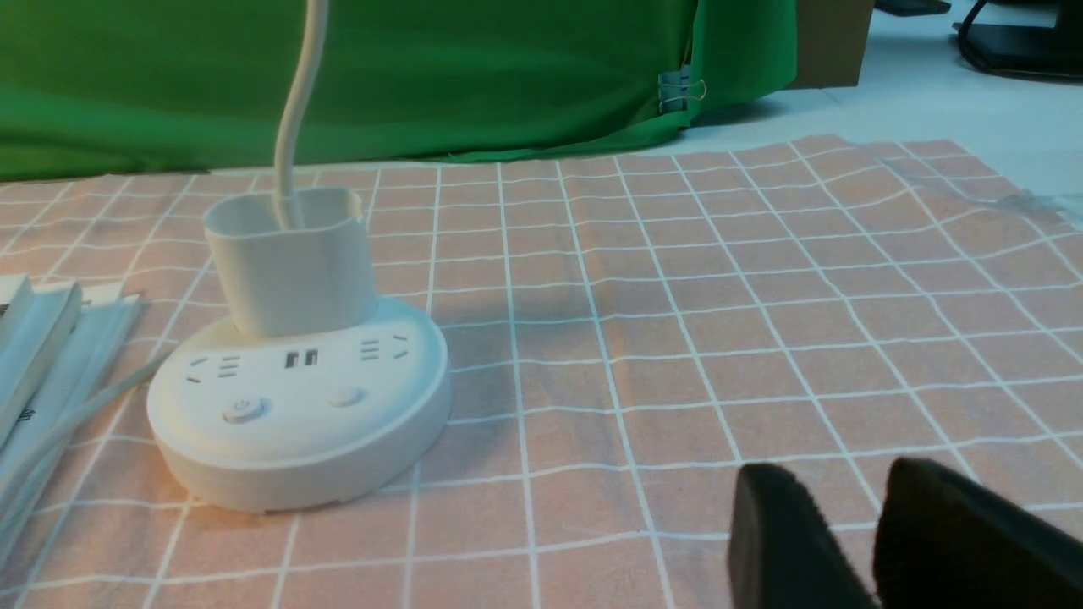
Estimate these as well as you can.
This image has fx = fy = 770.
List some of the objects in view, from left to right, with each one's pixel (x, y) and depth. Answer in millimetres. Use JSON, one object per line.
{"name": "green cloth", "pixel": [100, 86], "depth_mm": 563}
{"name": "white round power strip", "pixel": [244, 424], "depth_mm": 317}
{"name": "cardboard box", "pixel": [832, 35], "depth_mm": 716}
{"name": "black monitor stand", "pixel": [1056, 52], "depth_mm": 797}

